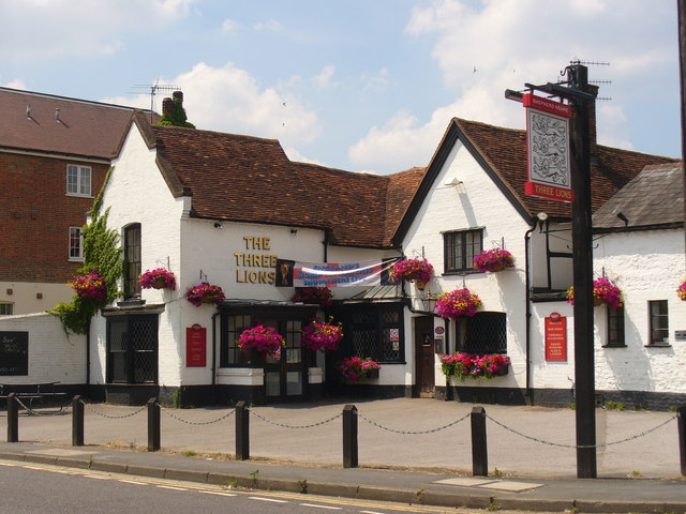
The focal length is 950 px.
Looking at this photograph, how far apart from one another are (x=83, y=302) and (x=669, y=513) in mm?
23741

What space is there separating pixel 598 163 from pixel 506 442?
13.6 meters

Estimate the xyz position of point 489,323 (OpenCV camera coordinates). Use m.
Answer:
(4.01, 1.83, 25.92)

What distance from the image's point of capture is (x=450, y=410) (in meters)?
24.2

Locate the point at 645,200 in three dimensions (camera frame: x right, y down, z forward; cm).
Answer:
(758, -141, 2370)

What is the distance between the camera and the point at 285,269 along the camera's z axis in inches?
1151

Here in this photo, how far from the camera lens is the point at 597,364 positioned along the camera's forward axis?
76.0 feet

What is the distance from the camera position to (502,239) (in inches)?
1013

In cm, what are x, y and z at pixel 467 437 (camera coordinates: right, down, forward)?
(248, 359, 1880)

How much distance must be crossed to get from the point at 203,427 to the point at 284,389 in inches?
220

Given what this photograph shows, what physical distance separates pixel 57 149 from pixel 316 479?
3116cm

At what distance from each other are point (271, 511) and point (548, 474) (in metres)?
4.51

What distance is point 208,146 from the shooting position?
30500 mm

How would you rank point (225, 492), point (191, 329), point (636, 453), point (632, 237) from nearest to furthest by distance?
point (225, 492)
point (636, 453)
point (632, 237)
point (191, 329)

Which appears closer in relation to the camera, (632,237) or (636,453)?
(636,453)

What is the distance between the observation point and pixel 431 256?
2780cm

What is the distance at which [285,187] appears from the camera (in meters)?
30.8

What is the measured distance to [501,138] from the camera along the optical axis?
27.9 m

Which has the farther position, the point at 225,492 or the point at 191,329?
the point at 191,329

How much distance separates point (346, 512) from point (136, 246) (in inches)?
789

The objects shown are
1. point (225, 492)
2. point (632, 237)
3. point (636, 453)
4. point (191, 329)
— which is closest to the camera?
point (225, 492)

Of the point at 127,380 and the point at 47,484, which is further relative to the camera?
the point at 127,380

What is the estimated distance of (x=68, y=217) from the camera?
41.0 metres
